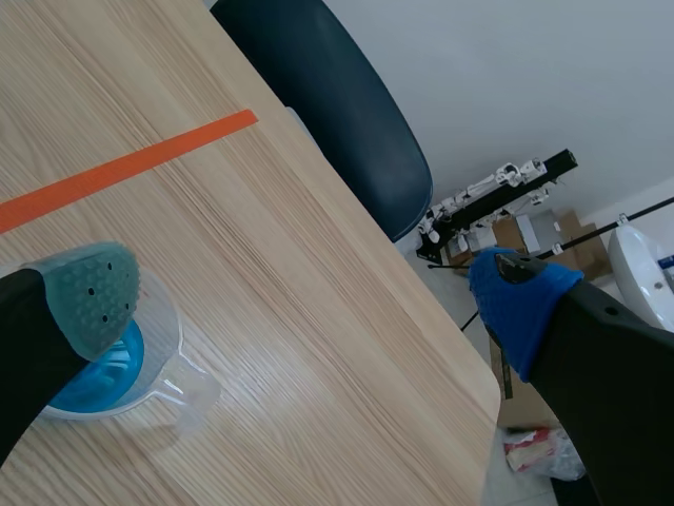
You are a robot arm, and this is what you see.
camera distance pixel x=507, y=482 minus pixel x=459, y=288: -0.37 metres.
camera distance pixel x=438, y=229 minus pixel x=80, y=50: 1.58 metres.
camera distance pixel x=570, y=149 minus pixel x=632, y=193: -0.37 metres.
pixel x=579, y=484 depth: 1.87 metres.
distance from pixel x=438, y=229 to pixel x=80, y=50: 1.73 metres.
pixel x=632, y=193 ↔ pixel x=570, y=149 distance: 0.65 metres.
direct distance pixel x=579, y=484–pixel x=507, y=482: 0.39 metres.
